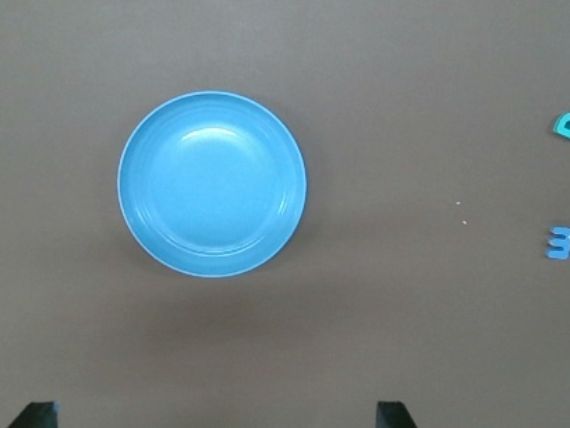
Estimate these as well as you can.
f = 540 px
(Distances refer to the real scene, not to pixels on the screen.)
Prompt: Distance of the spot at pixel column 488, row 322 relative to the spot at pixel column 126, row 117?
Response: 47.4 cm

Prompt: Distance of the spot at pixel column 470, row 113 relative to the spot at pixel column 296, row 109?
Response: 18.9 cm

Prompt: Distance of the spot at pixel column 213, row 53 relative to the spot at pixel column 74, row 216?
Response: 23.3 cm

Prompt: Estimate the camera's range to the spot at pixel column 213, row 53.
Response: 56.0 cm

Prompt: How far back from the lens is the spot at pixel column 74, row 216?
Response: 58.1 cm

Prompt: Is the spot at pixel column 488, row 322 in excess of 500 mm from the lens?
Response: yes

